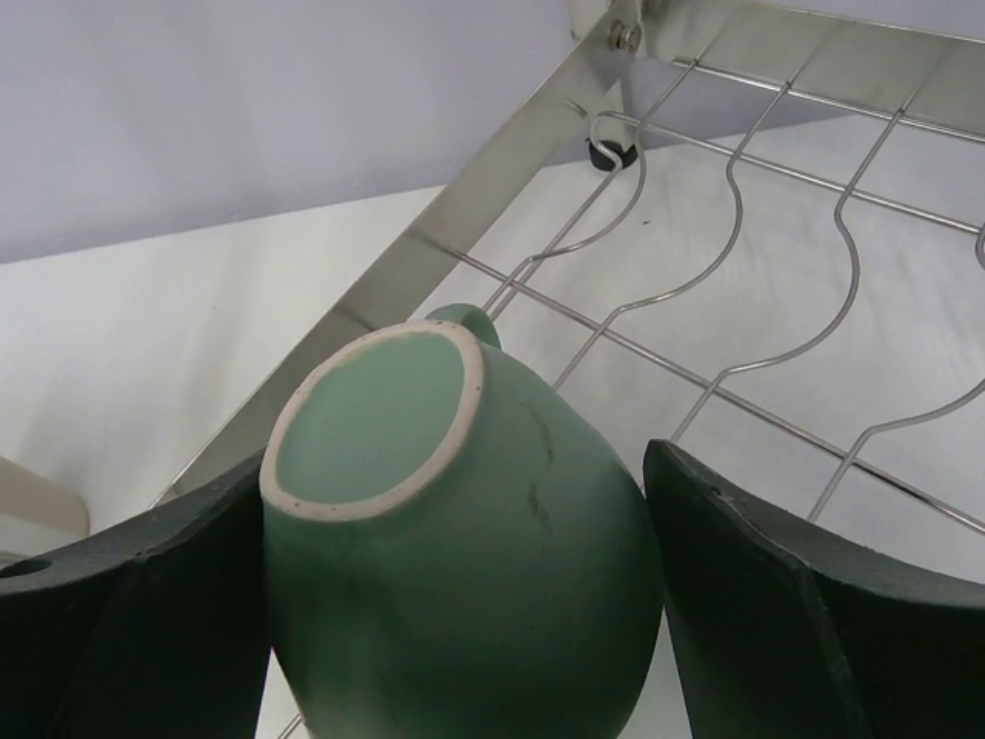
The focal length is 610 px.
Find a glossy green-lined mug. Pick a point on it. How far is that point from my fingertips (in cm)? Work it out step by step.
Where the fingertips would meet: at (477, 456), depth ≈ 14.9 cm
Glossy green-lined mug: at (467, 588), depth ≈ 8.7 cm
Forward = object depth - fingertip depth = 8.7 - 14.9 = -6.2 cm
Right of the fingertips ≈ 0.0 cm
Down from the fingertips ≈ 1.1 cm
Distance = √(forward² + right² + down²) = √((-6.2)² + 0.0² + 1.1²) = 6.3 cm
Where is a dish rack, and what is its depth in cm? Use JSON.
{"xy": [747, 304], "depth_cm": 23.4}
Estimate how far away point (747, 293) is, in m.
0.24
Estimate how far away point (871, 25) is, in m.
0.19
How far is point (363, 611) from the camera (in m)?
0.09
